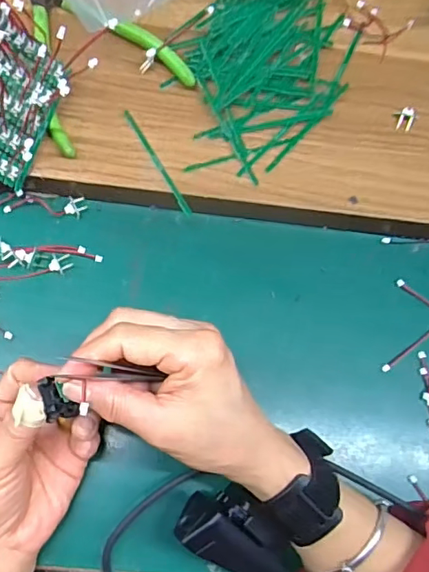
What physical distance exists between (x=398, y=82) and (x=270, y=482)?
1.001 ft

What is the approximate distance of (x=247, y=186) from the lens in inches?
15.13

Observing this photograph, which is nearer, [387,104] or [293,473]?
[293,473]

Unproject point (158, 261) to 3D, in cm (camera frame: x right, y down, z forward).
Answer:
(-4.1, -1.6, 38.4)

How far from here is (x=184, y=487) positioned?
1.144 ft

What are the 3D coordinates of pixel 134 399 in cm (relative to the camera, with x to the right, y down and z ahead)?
(-4.0, 5.8, 26.0)

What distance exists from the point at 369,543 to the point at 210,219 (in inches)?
9.40

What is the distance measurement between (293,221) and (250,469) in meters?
0.194

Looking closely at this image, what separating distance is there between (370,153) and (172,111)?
142 millimetres

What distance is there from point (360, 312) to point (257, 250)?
87 millimetres

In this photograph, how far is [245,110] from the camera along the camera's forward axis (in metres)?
0.395

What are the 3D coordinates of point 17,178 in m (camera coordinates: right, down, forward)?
(-0.130, -0.069, 0.352)

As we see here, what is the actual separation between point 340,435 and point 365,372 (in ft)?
0.161

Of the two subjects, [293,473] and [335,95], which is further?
[335,95]

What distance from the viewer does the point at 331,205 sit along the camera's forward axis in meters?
0.390

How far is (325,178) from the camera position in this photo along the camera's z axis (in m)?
0.396

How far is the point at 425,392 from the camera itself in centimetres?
38.8

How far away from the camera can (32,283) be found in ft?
1.197

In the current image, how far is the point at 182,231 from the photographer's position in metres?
0.393

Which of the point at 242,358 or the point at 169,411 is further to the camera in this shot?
the point at 242,358

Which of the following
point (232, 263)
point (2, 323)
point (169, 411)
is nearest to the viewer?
point (169, 411)

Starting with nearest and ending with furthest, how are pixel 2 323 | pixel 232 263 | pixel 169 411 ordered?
1. pixel 169 411
2. pixel 2 323
3. pixel 232 263

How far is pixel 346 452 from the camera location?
36.7 centimetres
